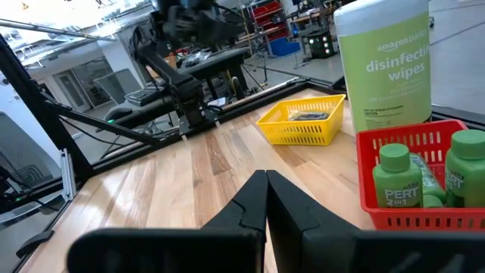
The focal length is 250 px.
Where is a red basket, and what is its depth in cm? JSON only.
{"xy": [427, 136], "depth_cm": 30.9}
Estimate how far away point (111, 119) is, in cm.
107.1
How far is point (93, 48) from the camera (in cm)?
413.7
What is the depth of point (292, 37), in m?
5.465
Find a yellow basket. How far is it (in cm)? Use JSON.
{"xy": [301, 132], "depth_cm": 45.5}
